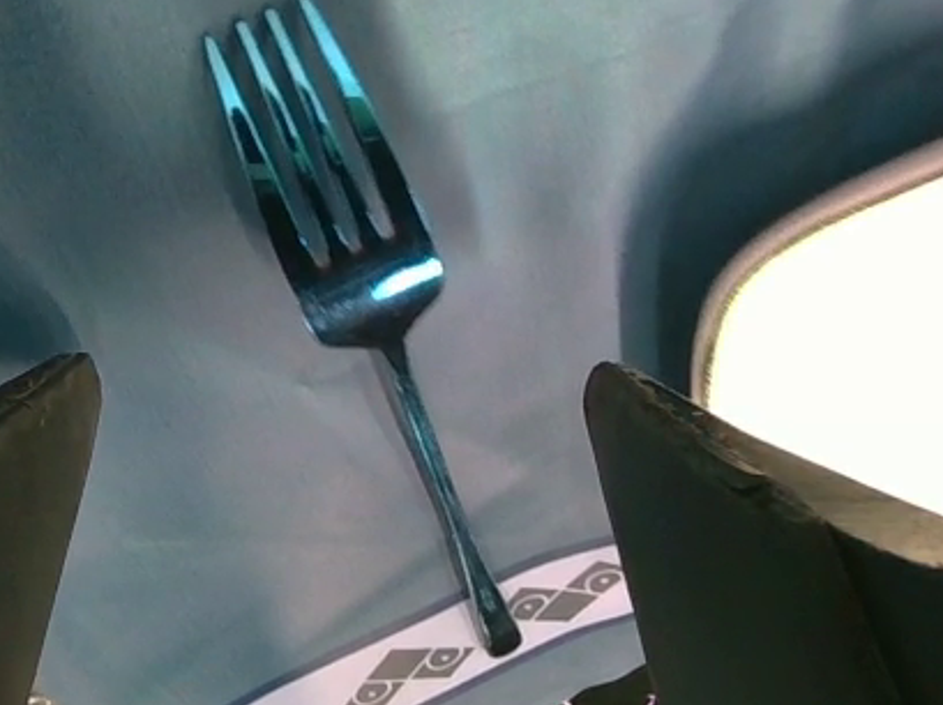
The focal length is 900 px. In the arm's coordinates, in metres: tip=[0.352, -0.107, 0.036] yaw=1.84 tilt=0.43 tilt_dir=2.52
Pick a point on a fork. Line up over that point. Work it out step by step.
Fork: at (363, 279)
Spot straight below the gripper: (326, 352)
Offset right in the picture ~ 0.006 m
Offset up in the picture ~ 0.013 m
Picture right, in the arm's axes = (cos(yaw), sin(yaw)) = (cos(1.84), sin(1.84)) = (-0.266, 0.964)
Picture up, in the arm's axes = (-sin(yaw), cos(yaw)) = (-0.964, -0.266)
Move = offset right * picture right + offset up * picture up = 0.006 * (-0.266, 0.964) + 0.013 * (-0.964, -0.266) = (-0.014, 0.002) m
Target = tip + move = (0.352, -0.107) + (-0.014, 0.002) = (0.338, -0.105) m
Length of the move = sqrt((-0.014)**2 + 0.002**2) = 0.014 m
Lined up already (within 0.02 m)? 0.014 < 0.02, so yes
